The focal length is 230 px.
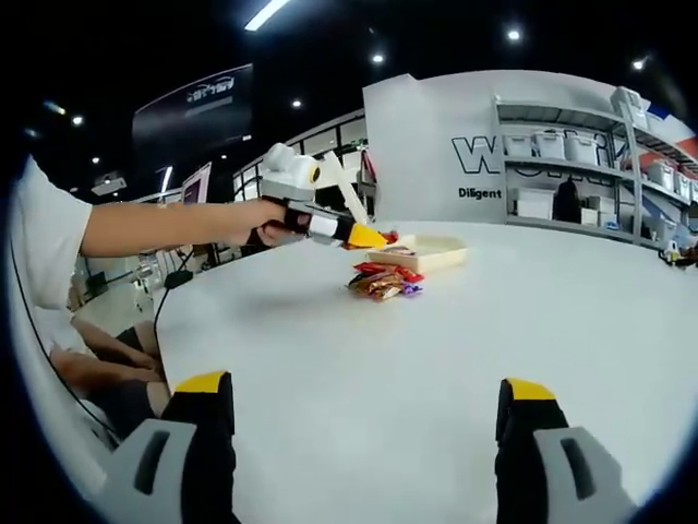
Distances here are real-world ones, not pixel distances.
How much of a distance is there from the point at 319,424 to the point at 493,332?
0.599 feet

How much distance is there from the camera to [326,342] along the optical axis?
22.4 cm

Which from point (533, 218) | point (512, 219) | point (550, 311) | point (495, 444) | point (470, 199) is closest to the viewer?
point (495, 444)

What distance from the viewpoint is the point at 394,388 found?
156mm

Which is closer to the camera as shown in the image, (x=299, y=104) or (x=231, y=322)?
(x=231, y=322)

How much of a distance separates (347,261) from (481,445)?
45.6 cm

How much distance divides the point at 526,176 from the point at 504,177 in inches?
25.44

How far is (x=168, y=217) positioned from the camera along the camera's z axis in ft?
0.705

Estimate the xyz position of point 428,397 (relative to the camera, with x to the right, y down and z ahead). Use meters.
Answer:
(0.047, 0.087, 0.142)

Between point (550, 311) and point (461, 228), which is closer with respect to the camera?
point (550, 311)

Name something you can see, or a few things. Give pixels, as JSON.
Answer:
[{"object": "tray", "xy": [431, 254]}]

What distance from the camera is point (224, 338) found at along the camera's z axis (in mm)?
235

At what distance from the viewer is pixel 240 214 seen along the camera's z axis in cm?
26.4

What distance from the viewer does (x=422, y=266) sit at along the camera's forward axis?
37.5cm

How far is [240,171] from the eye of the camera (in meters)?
4.603

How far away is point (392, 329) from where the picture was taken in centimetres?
23.6

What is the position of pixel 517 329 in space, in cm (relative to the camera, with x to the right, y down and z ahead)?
(16.3, 5.7, 19.7)

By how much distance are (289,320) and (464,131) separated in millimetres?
2840
